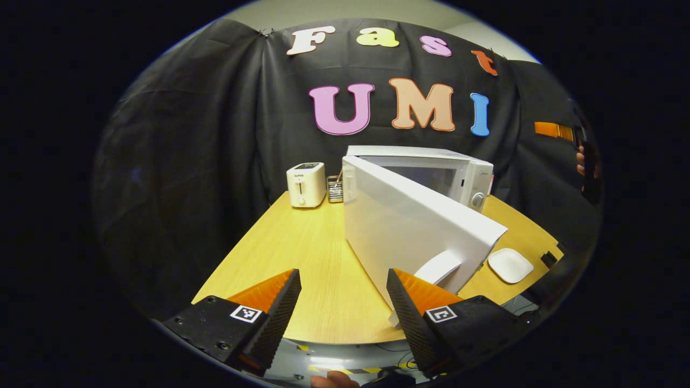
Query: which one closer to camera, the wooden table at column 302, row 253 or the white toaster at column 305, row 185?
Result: It looks like the wooden table is nearer.
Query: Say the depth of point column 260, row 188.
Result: About 75.9 cm from the camera.
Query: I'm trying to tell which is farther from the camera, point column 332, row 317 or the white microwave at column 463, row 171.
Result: It would be the white microwave at column 463, row 171.
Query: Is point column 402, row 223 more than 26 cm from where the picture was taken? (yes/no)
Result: No.
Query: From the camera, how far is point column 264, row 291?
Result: Roughly 9.3 cm from the viewpoint.
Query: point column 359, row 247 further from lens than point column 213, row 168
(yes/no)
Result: No.
